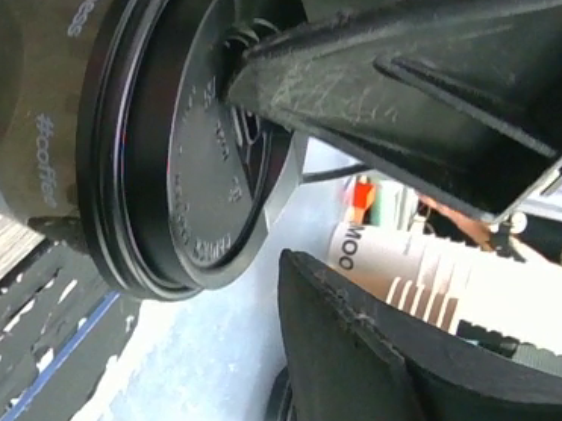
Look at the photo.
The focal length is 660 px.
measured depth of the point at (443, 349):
9.2 centimetres.
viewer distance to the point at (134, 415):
40.2 centimetres.
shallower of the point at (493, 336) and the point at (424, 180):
The point at (424, 180).
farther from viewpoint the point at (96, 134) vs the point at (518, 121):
The point at (518, 121).
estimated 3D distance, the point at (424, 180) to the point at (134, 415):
28.8 centimetres.
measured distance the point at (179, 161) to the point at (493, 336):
72.6 centimetres.
